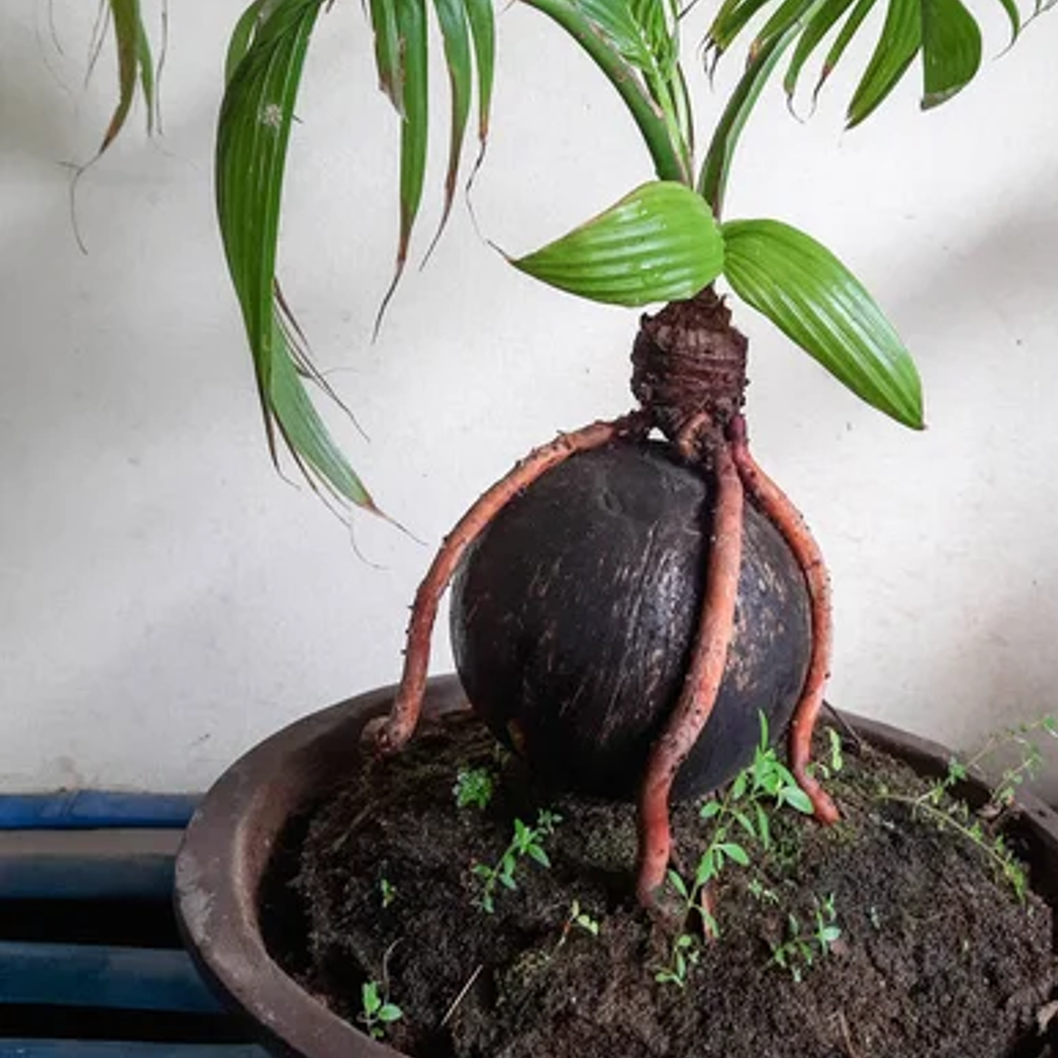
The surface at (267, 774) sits 71.1 centimeters from the camera.
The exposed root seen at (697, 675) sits 60.9 centimeters from the camera.
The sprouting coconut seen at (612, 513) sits 63.1 centimeters from the camera.
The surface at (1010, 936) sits 64.9 centimeters from the camera.
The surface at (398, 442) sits 90.0 centimeters from the camera.
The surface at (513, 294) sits 87.9 centimeters from the camera.
